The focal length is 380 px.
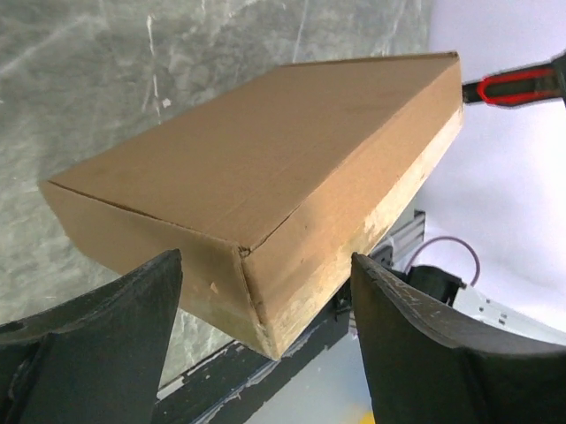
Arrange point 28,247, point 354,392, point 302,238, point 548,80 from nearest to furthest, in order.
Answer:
point 302,238, point 28,247, point 548,80, point 354,392

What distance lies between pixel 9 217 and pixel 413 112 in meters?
0.257

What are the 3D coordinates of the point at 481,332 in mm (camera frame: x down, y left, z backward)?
(24, -39, -75)

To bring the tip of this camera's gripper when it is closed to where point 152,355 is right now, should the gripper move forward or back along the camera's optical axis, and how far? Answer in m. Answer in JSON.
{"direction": "back", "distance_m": 0.035}

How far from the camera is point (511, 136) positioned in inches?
28.24

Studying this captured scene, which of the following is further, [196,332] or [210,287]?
[196,332]

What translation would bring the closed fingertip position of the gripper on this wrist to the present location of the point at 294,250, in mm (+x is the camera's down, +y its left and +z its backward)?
(-3, -12, -8)

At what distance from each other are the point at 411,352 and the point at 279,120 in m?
0.193

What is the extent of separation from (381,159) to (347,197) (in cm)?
3.9

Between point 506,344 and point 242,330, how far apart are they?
0.387 feet

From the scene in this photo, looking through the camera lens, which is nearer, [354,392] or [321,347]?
[321,347]

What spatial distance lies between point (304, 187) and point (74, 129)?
180mm

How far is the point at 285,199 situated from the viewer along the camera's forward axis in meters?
0.162

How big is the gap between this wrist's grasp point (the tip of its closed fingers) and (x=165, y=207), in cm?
5.7

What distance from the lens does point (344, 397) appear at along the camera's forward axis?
2.259 ft

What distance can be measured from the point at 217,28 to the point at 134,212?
22.5 centimetres

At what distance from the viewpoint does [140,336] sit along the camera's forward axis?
0.104m

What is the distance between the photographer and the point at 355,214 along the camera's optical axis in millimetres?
194

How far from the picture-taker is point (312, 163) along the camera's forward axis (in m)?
0.184

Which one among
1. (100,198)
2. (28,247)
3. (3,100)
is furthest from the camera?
(28,247)

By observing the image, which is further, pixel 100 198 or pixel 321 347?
pixel 321 347

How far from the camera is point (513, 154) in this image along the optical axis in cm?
72.3

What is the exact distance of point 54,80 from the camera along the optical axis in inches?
9.47

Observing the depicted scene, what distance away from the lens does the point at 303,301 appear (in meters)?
0.168

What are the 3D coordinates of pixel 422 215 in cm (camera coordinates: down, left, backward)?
(0.7, -31.2, -85.5)

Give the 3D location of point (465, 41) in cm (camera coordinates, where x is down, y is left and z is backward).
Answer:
(-32.6, -34.9, -72.6)

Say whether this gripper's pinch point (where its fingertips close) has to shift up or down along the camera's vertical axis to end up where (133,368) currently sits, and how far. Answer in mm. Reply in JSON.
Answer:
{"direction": "down", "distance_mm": 23}
